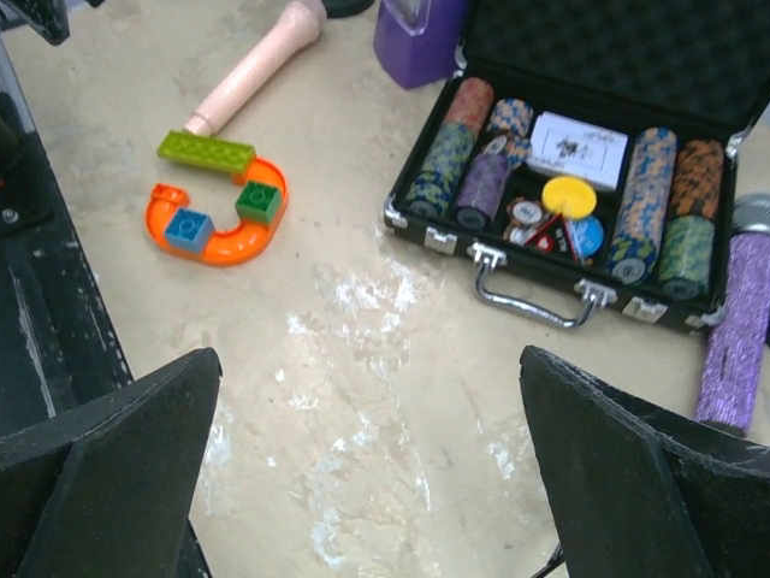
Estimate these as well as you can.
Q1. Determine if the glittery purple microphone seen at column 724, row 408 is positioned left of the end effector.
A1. no

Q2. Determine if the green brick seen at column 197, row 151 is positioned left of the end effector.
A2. yes

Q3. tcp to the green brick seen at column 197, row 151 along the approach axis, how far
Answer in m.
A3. Something like 0.383 m.

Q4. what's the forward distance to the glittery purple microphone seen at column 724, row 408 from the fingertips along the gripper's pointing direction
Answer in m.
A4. Something like 0.123 m.

